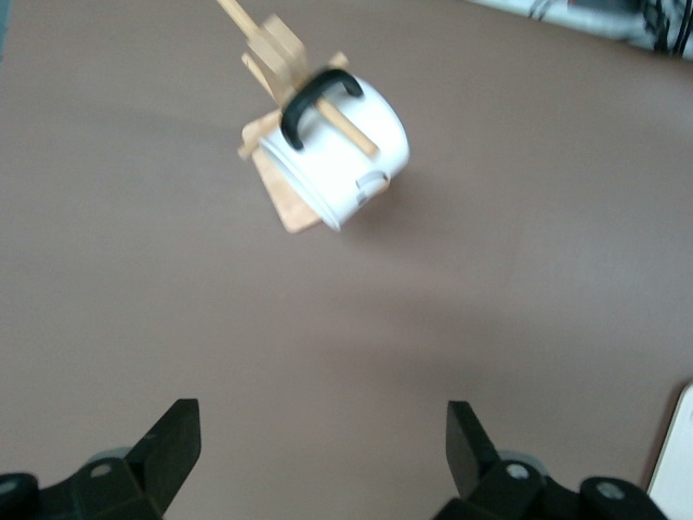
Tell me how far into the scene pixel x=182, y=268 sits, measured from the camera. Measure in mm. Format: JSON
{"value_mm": 599}
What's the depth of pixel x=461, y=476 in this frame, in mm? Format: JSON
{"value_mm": 128}
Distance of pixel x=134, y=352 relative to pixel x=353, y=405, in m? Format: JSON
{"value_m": 0.326}
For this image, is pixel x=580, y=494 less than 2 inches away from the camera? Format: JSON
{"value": false}
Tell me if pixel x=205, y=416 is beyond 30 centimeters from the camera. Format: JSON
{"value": true}
